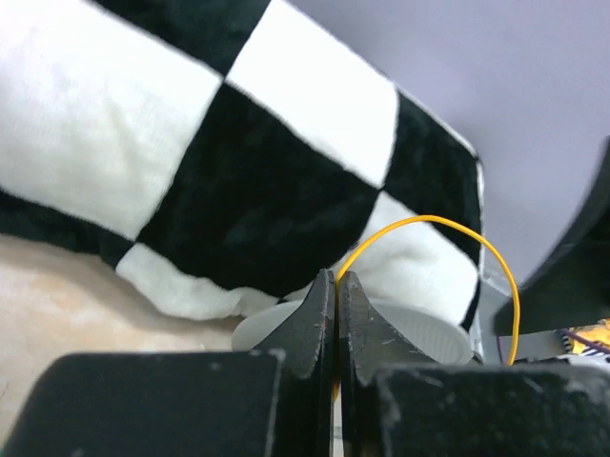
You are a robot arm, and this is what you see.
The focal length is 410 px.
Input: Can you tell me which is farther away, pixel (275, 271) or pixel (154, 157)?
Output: pixel (275, 271)
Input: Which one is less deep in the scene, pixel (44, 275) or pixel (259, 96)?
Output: pixel (259, 96)
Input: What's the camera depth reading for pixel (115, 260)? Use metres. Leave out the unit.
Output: 0.343
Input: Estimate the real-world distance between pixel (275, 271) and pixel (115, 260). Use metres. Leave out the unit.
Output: 0.128
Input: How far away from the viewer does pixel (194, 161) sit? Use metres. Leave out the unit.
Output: 0.296
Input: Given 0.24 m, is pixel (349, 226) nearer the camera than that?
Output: Nope
